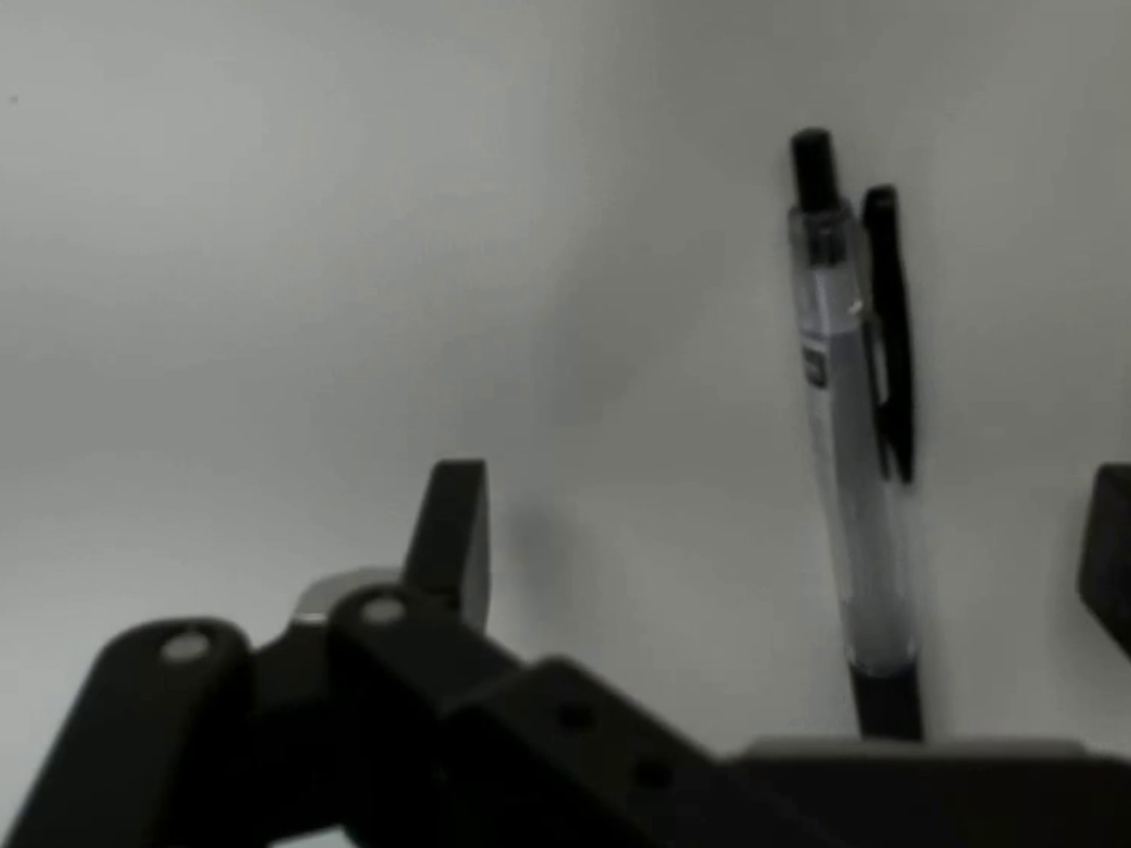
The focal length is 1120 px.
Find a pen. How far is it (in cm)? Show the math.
Pixel: (845, 325)
Opposite edges: (813, 439), (913, 429)
Apparent size = sqrt((913 - 813)^2 + (439 - 429)^2) = 100 px
True size: about 1.5 cm
Distance = focal length * true size / apparent size = 1120 * 1.5 / 100 = 16.8 cm
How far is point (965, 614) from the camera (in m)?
0.192
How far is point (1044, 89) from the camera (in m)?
0.151
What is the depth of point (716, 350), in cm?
17.2
